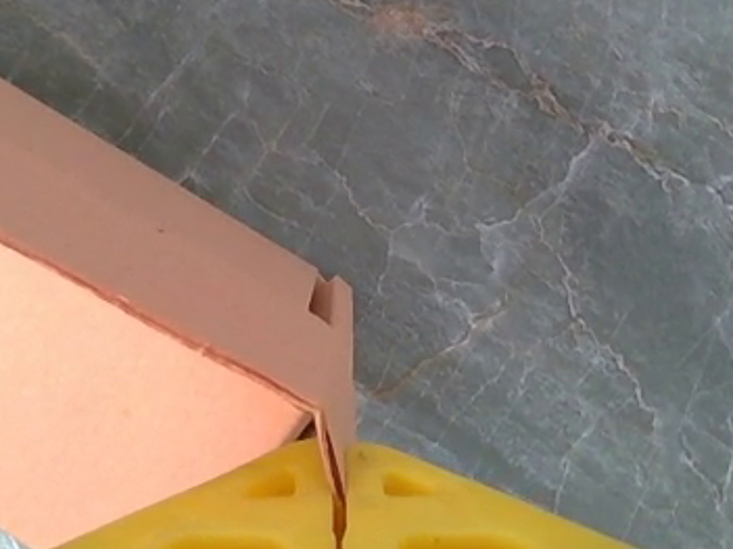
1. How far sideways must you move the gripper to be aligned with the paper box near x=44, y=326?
Left: 40 millimetres.
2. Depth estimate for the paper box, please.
About 107 millimetres.
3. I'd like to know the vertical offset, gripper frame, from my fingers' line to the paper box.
Up: 7 millimetres.
